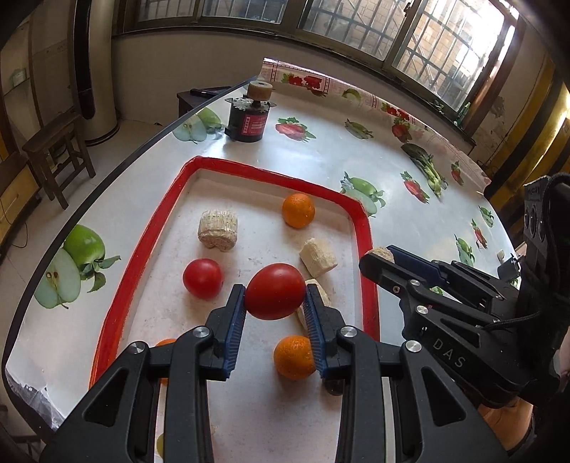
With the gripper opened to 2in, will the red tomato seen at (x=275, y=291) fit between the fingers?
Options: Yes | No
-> Yes
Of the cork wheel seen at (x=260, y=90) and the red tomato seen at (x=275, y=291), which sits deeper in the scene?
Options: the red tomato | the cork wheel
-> the cork wheel
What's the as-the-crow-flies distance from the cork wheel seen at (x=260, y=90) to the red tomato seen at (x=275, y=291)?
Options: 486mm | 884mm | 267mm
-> 267mm
